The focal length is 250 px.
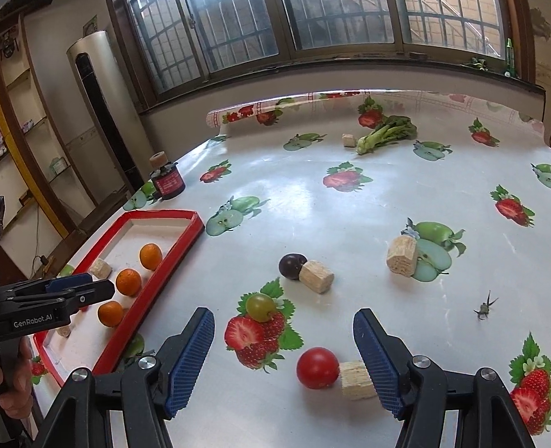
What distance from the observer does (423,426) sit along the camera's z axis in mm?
41

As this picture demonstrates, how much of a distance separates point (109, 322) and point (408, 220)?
37.7cm

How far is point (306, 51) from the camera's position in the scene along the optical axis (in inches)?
46.55

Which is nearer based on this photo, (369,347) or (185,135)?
(369,347)

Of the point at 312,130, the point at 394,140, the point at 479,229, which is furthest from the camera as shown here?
the point at 312,130

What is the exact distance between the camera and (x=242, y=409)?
0.520ft

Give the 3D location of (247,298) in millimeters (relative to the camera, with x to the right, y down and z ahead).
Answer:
(-29, 75, 245)

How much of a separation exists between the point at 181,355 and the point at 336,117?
58.7 cm

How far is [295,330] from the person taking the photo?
0.676 feet

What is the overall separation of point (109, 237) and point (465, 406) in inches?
19.91

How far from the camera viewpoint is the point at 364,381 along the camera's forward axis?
0.136 m

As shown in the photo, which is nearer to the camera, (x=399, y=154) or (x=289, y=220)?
(x=289, y=220)

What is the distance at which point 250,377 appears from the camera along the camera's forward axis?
18.0 cm

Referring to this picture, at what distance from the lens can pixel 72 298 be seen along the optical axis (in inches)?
5.59

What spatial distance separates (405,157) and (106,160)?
2.299 metres

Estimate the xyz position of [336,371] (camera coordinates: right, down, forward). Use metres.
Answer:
(0.042, 0.101, 0.150)

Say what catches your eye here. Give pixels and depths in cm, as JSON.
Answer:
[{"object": "green grape", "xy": [261, 307], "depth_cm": 21.1}, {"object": "red tomato", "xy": [317, 367], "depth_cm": 15.2}, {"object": "leafy vegetable", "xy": [388, 132], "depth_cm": 42.5}, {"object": "dark plum", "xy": [292, 266], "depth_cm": 23.7}]

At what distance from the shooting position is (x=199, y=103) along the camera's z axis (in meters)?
1.602
